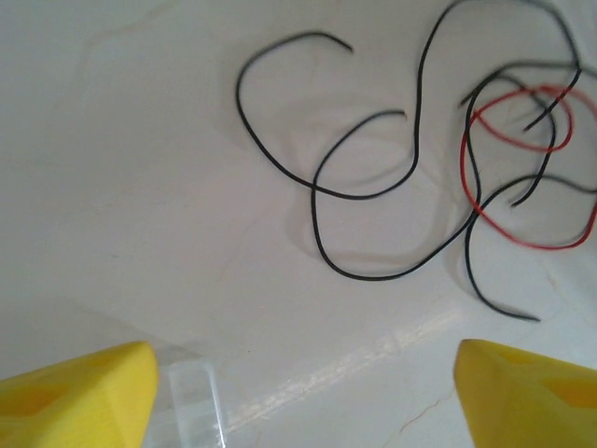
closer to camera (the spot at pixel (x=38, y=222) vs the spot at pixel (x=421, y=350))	the spot at pixel (x=38, y=222)
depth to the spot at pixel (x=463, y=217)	0.287 m
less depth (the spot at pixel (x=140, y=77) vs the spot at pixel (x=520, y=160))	the spot at pixel (x=140, y=77)
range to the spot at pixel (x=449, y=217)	0.286 m
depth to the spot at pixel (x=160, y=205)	0.254 m
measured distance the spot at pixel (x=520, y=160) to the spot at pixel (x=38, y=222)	0.361 m
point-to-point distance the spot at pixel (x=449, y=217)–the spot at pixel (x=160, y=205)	0.215 m
